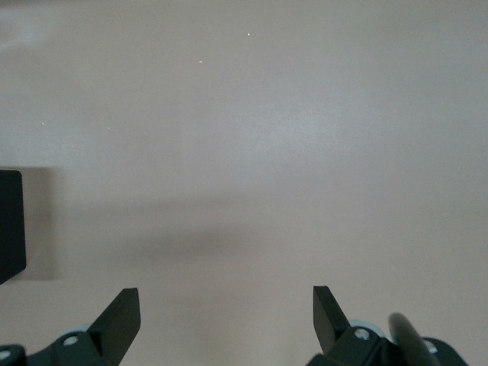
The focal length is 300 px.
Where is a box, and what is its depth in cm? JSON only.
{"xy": [11, 221], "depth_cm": 59.0}
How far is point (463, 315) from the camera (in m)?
0.655
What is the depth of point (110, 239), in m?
0.648
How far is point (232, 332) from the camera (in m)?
0.664
